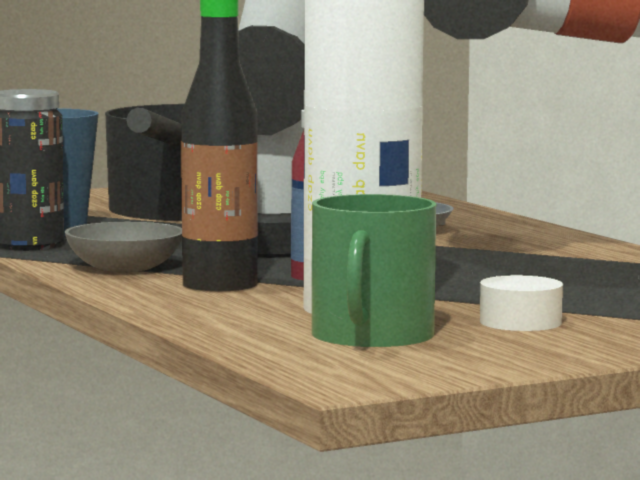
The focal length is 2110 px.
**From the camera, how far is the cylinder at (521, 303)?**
approx. 1.52 metres

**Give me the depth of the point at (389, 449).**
approx. 4.30 metres

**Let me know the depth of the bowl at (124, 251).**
approx. 1.71 metres

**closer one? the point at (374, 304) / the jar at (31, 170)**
the point at (374, 304)

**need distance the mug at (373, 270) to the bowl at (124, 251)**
approx. 0.32 metres

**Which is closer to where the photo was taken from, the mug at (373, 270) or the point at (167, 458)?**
the mug at (373, 270)

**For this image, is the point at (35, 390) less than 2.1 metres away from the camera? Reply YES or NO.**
NO

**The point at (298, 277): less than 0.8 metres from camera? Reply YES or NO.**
NO

